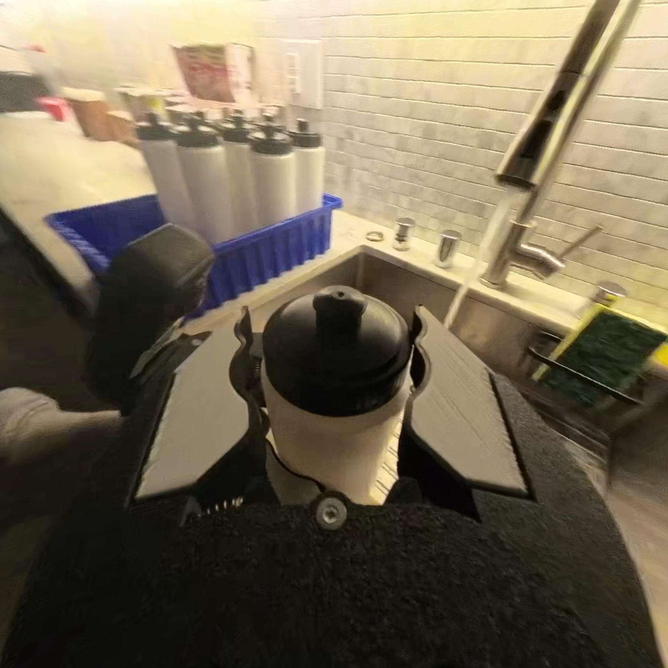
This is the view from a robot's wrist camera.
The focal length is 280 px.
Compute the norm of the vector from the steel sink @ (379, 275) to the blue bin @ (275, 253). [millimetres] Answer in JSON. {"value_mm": 273}
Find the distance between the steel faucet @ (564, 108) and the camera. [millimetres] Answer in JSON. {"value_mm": 237}
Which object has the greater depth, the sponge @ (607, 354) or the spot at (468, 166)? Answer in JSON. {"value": "spot at (468, 166)"}
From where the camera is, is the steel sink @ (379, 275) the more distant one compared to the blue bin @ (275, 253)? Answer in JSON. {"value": true}
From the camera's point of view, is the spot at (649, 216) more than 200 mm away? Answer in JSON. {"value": true}
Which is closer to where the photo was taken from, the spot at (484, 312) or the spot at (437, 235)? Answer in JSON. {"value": "spot at (484, 312)"}
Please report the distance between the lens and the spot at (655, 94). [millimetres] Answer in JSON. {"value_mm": 367}
